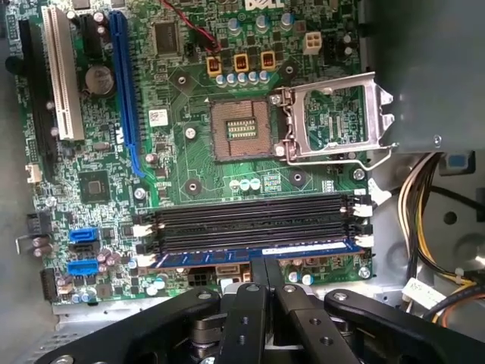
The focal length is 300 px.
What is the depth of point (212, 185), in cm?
21.3
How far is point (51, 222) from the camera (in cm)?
21.8
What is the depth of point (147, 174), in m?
0.214
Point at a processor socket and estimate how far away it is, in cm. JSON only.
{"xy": [239, 129], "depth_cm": 20.9}
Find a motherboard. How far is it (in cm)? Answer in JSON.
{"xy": [190, 190], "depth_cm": 21.4}
